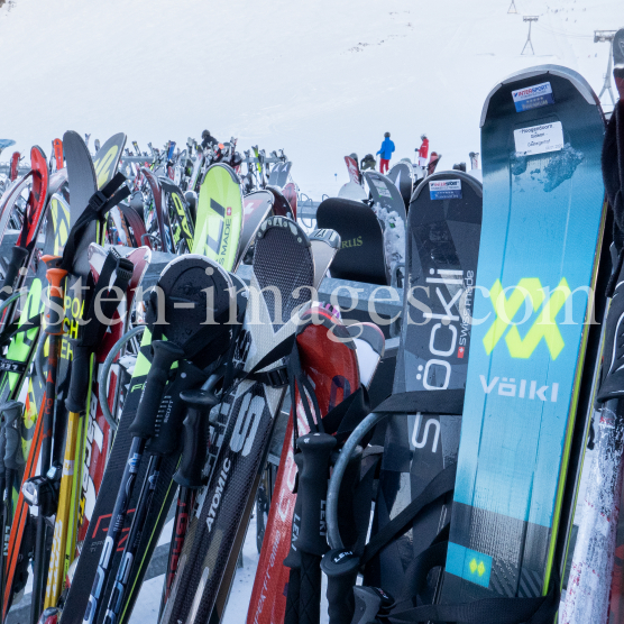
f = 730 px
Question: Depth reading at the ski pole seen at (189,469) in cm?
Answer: 145 cm

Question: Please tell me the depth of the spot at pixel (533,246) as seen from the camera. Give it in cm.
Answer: 121 cm

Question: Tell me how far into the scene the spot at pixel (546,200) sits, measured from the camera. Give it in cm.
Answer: 120 cm

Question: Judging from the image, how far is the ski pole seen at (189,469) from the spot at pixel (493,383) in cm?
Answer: 62 cm

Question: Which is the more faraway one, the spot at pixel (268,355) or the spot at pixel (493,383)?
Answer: the spot at pixel (268,355)

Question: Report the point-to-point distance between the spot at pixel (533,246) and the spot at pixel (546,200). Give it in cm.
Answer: 8 cm

